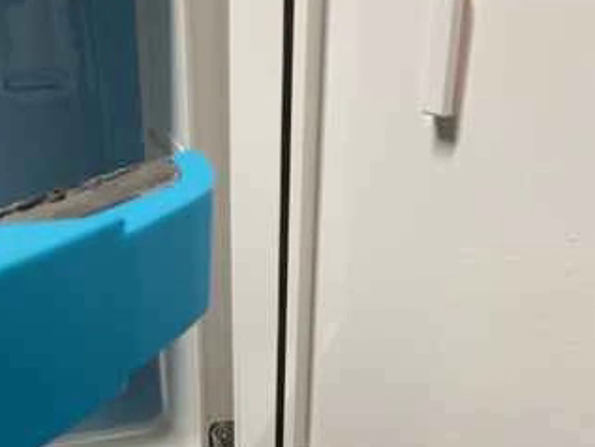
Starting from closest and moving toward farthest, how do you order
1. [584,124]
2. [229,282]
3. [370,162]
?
[584,124] → [370,162] → [229,282]

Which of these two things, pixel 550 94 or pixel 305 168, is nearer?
pixel 550 94

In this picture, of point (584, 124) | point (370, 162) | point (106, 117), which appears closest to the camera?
point (584, 124)

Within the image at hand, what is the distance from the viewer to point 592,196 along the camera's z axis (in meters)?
0.21

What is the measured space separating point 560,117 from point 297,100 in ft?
0.28

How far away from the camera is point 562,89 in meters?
0.21

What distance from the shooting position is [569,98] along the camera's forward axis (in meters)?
0.21

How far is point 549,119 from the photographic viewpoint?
215mm

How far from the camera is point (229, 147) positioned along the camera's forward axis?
11.68 inches

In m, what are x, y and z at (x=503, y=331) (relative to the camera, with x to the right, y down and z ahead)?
(0.059, 0.031, 0.237)

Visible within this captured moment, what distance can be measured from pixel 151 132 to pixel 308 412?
13.5cm

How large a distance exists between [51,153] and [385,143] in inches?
11.56

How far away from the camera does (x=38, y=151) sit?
19.11 inches

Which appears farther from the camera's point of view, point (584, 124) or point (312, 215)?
point (312, 215)

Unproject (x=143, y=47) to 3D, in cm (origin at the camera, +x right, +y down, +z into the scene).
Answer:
(-6.3, -7.1, 33.6)

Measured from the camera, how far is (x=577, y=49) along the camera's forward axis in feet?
0.68

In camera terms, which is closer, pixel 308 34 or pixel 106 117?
pixel 308 34

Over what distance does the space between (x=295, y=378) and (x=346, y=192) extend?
0.248 feet

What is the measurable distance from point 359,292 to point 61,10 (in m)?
0.28

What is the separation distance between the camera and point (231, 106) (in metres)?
0.29

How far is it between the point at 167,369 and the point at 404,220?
0.566ft

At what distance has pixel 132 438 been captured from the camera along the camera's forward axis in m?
0.41

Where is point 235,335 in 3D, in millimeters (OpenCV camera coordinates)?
(-24, 44, 321)
